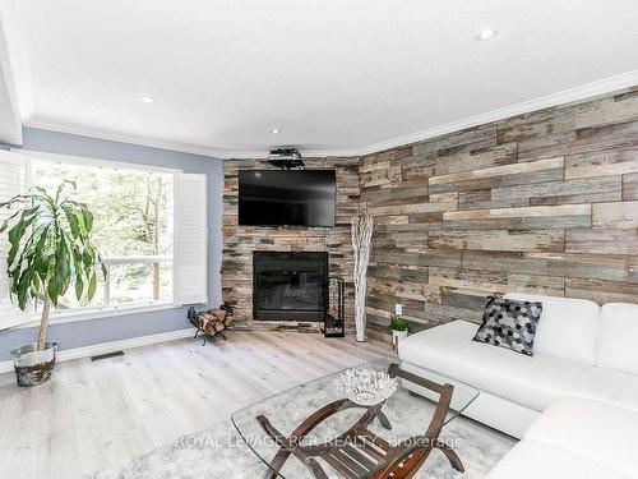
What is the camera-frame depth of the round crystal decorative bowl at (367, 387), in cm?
197.3
